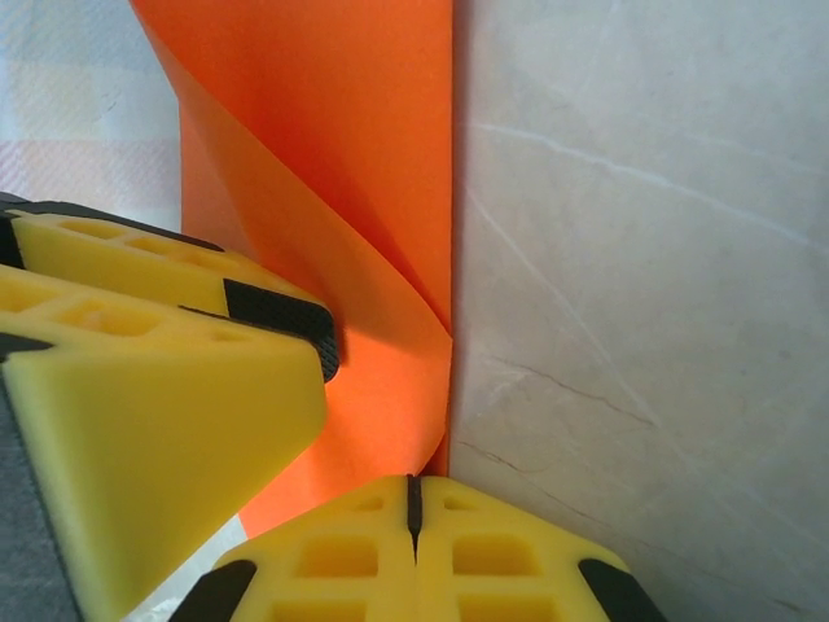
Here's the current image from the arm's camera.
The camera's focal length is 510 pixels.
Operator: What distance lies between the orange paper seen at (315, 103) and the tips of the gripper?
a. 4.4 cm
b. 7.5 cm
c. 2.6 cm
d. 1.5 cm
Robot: b.
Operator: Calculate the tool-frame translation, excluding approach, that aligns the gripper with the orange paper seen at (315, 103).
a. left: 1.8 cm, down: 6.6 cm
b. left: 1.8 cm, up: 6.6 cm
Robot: b.
